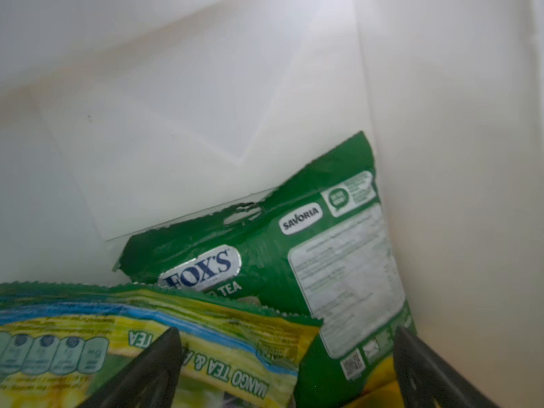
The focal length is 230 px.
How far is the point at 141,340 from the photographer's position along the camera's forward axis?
0.10m

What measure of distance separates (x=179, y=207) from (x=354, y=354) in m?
0.13

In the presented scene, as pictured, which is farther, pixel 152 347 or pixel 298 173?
pixel 298 173

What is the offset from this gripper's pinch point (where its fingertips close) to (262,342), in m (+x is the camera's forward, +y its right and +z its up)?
(0.016, -0.011, -0.010)

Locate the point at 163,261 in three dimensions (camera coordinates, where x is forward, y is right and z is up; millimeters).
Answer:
(113, -51, -26)

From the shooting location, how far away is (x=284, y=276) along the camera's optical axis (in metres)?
0.12

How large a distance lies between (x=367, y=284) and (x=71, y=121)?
17.0 cm

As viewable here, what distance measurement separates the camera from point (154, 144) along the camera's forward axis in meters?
0.12

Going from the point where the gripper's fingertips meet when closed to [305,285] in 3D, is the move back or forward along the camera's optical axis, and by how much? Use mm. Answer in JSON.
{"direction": "forward", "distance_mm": 27}

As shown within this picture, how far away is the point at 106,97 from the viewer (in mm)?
116

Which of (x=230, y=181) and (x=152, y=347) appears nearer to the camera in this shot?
(x=152, y=347)

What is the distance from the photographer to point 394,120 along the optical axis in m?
0.13

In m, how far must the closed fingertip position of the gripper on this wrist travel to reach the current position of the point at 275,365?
0.03

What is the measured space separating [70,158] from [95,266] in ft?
0.17

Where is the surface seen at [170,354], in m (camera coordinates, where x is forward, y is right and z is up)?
(0.087, -0.037, -0.053)

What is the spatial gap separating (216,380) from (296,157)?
0.11 m

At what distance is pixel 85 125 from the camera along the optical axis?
11.7 cm

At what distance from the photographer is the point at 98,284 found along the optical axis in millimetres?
131

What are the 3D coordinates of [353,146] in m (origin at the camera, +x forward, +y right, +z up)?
(0.121, 0.045, 0.029)

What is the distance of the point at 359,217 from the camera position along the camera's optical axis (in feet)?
0.41

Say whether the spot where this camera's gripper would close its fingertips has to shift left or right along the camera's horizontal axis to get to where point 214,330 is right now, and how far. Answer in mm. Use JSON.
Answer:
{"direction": "left", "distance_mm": 32}

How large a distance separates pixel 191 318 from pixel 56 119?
0.11 meters

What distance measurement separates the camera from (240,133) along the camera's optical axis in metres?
0.12

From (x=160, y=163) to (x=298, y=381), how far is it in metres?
0.13
